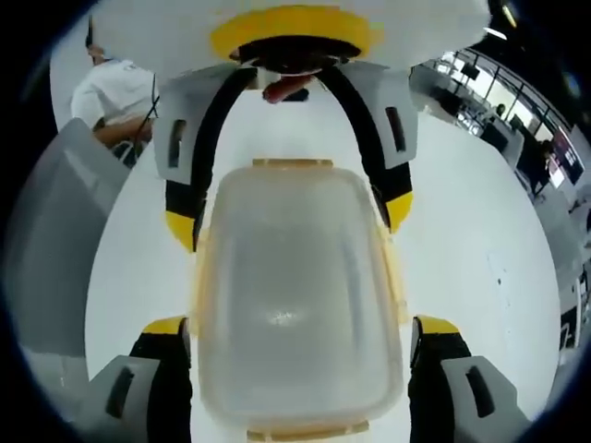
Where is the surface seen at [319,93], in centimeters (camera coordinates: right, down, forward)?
(4.8, -32.5, 39.4)

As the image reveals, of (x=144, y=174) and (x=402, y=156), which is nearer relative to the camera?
(x=402, y=156)

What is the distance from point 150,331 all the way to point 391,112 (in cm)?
15.6

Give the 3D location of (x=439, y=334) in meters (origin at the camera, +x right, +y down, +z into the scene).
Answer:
(0.073, 0.056, 0.071)

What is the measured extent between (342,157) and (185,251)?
235 millimetres

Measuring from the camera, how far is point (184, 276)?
6.45 inches

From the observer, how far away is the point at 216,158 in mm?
248

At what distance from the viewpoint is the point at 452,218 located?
227 millimetres

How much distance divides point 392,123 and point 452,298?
211mm

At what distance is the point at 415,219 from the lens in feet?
0.715

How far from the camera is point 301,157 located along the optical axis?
0.256 m

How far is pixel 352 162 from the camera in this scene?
259 millimetres

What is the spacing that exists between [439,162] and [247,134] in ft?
1.168

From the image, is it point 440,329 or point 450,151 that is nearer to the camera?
point 440,329

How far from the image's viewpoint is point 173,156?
0.247 ft

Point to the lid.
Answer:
[295, 276]

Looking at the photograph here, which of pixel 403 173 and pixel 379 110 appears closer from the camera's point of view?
pixel 379 110

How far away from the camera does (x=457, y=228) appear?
21.8 cm
